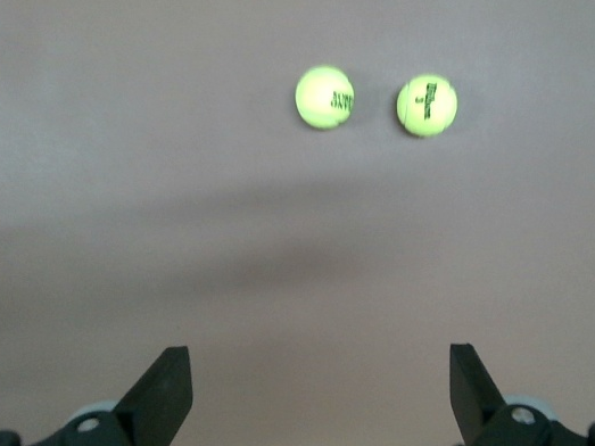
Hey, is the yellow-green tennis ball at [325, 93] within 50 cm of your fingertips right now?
Yep
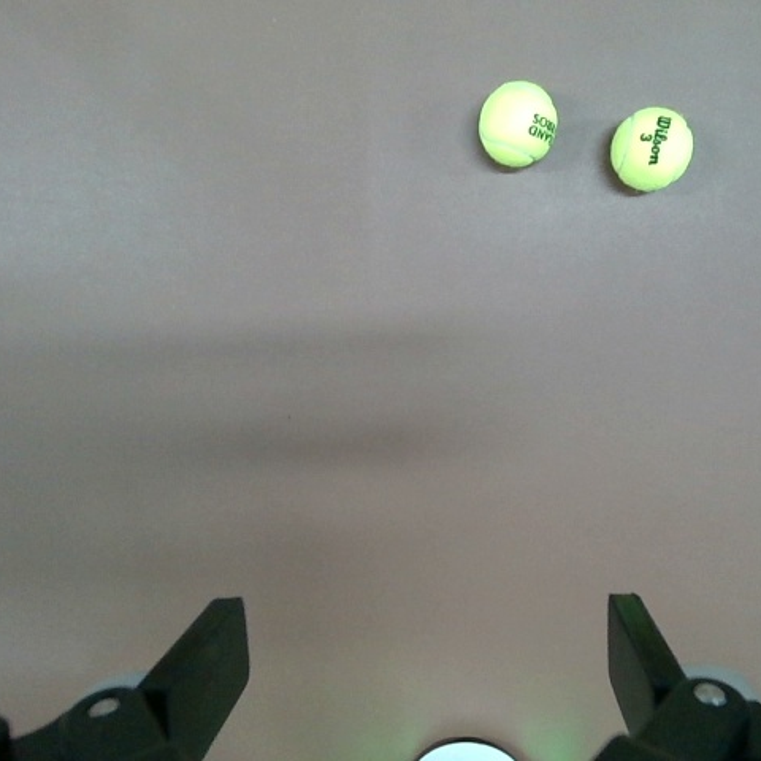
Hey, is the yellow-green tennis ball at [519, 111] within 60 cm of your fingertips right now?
Yep
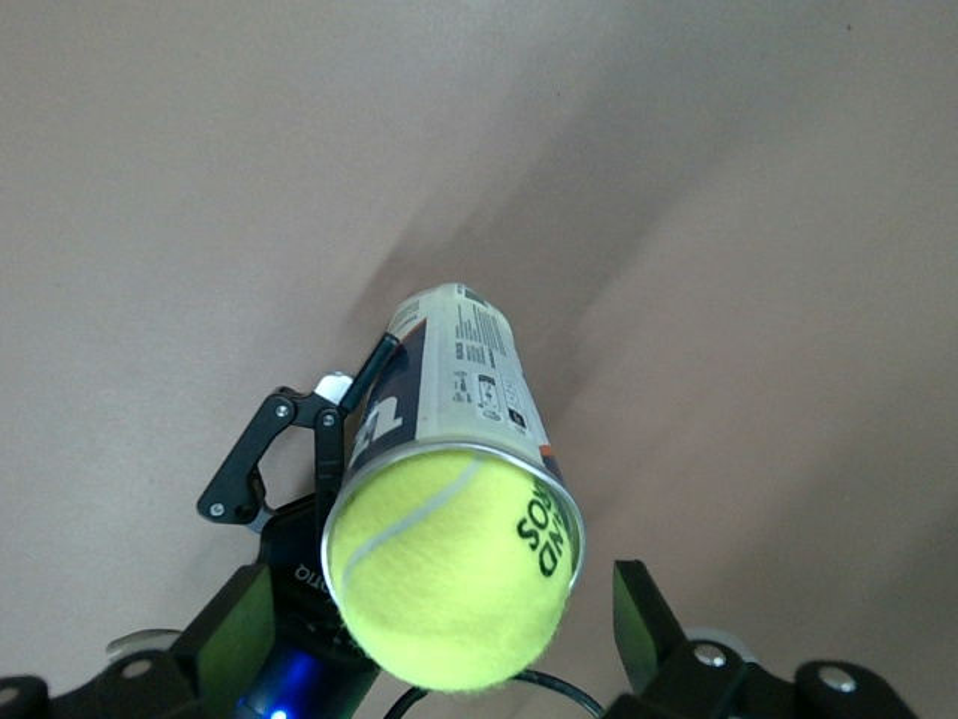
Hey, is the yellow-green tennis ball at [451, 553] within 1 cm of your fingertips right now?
Nope
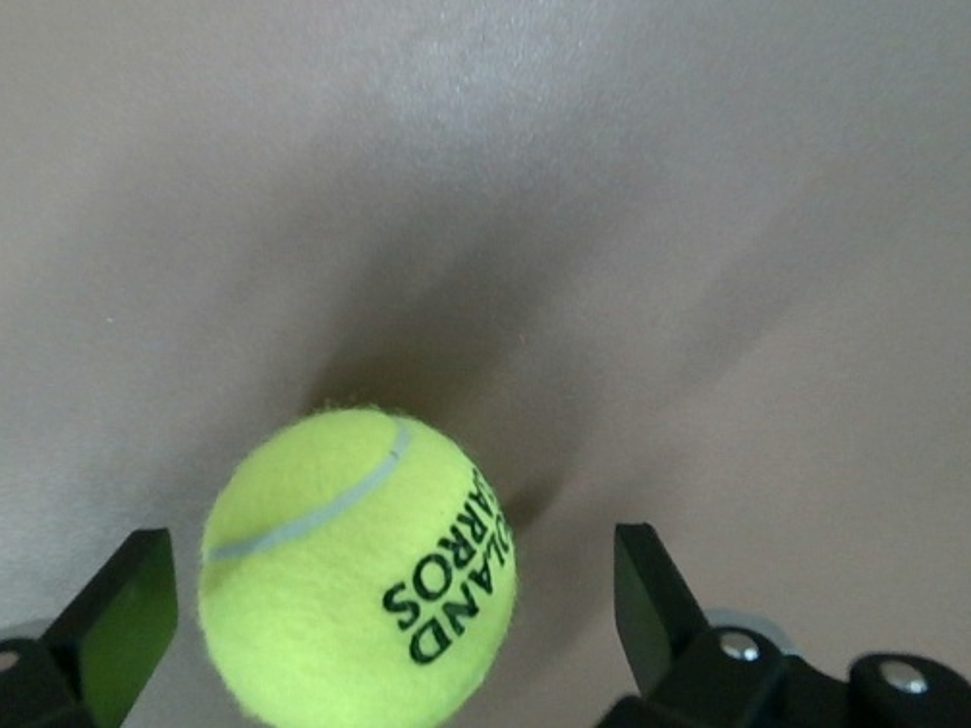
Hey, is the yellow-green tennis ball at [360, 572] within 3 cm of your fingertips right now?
Yep
